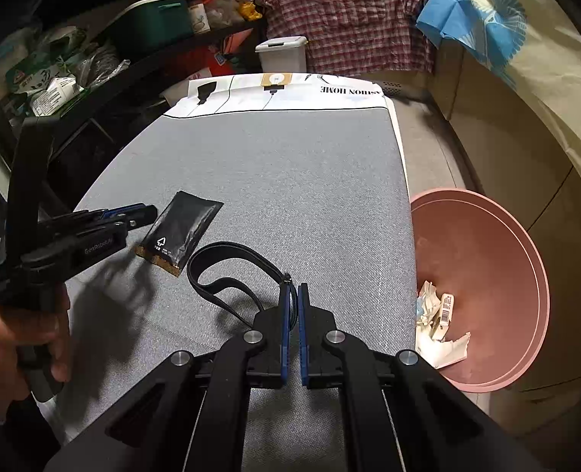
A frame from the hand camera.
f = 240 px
What distance separates the surface at [268, 357] from the camera? (Unit: m) Reply in plain English. Answer: 0.071 metres, roughly.
Find the grey ironing board and give the pixel. It may not be in the frame, in which case answer absent. Answer: [293, 168]
Find the pink bin. Give the pixel, then the depth in m. It may not be in the frame, in which case answer absent. Answer: [480, 290], 0.291 metres
